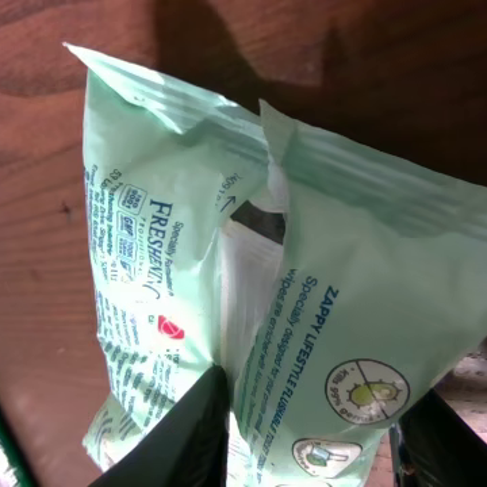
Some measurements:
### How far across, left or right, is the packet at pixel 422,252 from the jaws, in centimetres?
1.9 cm to the right

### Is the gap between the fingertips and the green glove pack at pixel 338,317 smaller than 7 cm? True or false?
true

